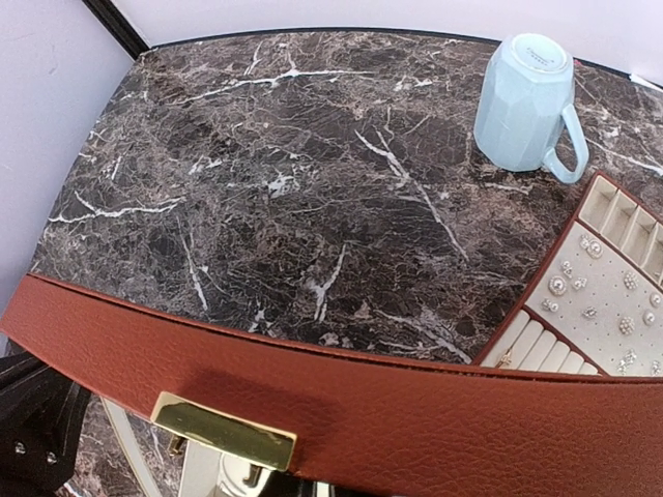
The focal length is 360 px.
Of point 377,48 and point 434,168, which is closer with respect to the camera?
point 434,168

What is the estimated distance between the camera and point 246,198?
35.4cm

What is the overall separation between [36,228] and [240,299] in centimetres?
44.7

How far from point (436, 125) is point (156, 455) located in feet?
1.414

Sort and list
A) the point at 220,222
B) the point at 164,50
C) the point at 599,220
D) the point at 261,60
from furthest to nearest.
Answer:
the point at 164,50, the point at 261,60, the point at 220,222, the point at 599,220

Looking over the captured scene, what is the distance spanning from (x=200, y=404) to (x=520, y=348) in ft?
0.777

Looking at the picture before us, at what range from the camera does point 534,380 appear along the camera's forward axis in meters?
0.062

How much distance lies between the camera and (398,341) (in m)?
0.272

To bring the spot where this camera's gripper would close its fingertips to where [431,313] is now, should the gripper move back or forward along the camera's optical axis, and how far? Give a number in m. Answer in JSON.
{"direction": "forward", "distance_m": 0.179}

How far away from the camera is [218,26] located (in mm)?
488

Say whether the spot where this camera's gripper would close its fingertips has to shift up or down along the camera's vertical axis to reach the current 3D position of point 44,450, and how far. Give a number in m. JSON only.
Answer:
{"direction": "down", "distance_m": 0.048}

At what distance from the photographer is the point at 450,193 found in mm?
302

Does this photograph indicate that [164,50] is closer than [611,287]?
No

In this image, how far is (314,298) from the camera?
30.2 centimetres

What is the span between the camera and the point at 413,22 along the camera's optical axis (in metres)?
0.392

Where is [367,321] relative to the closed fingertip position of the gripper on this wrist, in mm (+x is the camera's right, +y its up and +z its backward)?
(37, -7, -190)

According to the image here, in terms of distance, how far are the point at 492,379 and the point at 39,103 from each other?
2.205ft

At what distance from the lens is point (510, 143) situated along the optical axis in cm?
26.1

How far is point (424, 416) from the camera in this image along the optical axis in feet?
0.204

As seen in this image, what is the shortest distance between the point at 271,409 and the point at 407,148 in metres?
0.304

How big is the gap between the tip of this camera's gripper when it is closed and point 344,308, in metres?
0.199

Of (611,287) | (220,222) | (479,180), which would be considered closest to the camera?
(611,287)

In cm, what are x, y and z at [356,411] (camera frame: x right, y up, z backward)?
(0.7, -3.2, -6.5)

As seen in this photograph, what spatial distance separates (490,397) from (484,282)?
0.230 meters

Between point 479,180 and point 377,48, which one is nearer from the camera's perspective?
point 479,180

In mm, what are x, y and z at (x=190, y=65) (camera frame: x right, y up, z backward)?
(-201, 281, -469)

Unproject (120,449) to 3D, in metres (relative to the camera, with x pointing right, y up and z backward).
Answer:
(-0.215, -0.214, -0.296)
